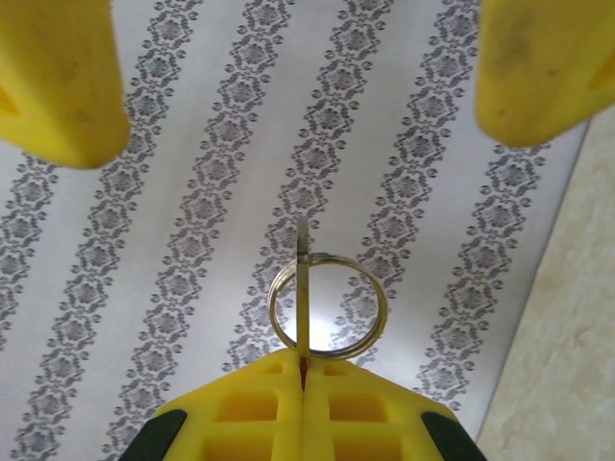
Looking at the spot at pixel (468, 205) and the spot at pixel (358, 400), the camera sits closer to the spot at pixel (358, 400).
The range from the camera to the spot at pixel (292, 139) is 0.55 m.
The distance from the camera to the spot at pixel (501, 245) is 0.52 m.
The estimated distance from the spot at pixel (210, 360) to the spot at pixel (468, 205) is 0.43 m.
